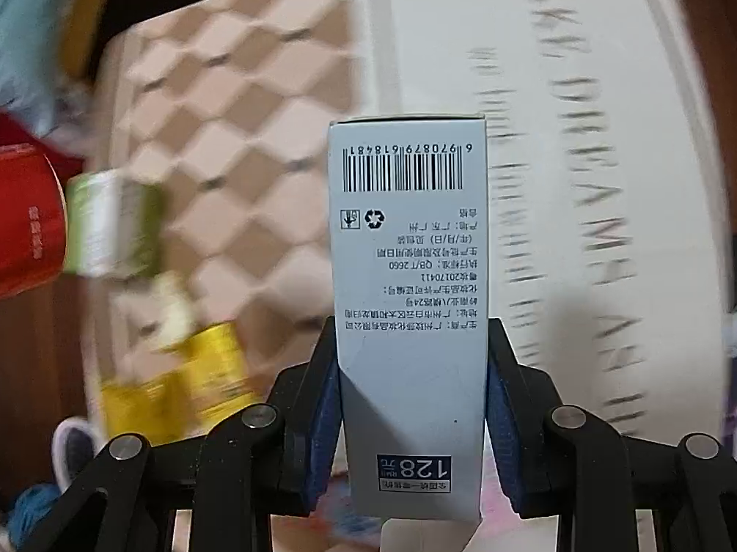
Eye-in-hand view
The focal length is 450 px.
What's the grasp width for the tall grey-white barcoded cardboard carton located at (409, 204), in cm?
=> Around 3 centimeters across.
